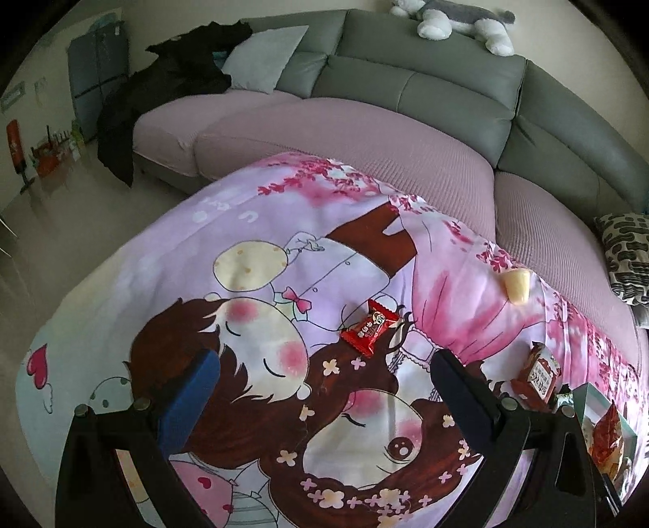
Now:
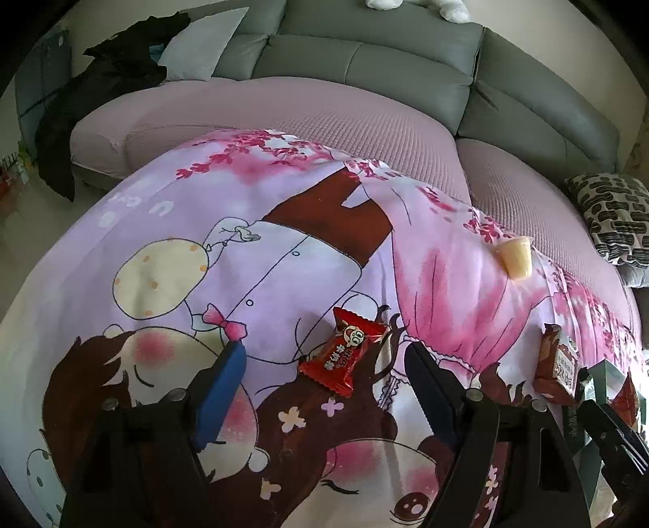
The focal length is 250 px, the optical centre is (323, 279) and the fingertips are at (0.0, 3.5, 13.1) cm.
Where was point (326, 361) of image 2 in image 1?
[359, 331]
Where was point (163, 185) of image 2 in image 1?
[247, 197]
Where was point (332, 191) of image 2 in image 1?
[376, 221]
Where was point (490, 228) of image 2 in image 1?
[501, 260]
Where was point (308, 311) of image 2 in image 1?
[351, 301]
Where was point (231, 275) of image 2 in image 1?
[303, 271]
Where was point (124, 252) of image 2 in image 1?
[220, 244]
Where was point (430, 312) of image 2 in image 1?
[434, 315]
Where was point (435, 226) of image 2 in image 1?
[451, 254]
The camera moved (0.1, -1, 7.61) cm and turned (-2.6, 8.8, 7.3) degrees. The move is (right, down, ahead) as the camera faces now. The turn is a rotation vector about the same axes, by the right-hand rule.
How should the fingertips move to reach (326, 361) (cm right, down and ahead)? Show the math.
In image 1: (359, 331)
Lens distortion: small
With the camera's turn undone = (359, 331) rotated by (2.6, -8.8, -7.3) degrees = (326, 316)
Shift in y = 316 - 361 = -45 px
Pixels from centre = 316 - 279 = 37 px
Depth = (focal length * move down - pixels from centre * move ahead) / shift = (250 * (-1) - 37 * 7.61) / (-45) = (-250 - 281.57) / (-45) = -531.57 / (-45) = 11.8 cm
Right of the camera = (x - centre x) * depth / focal length = (326 - 323) * 11.8 / 250 = 0.1 cm
Down from the camera = (y - centre y) * depth / focal length = (361 - 279) * 11.8 / 250 = 3.9 cm
From the fingertips = (right, down, depth) - fingertips = (0.1, 3.9, 11.8) - (0.0, 3.5, 13.1) = (0.1, 0.4, -1.3) cm
Between the fingers? yes
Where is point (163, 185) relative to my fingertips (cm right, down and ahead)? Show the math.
In image 1: (247, 197)
Lens distortion: too large to triangulate
Depth: about 18.5 cm
Right of the camera: about -14.9 cm
Down from the camera: about -8.8 cm
From the fingertips = (right, down, depth) - fingertips = (-14.9, -8.8, 18.5) - (0.0, 3.5, 13.1) = (-14.9, -12.3, 5.4) cm
Between the fingers? no
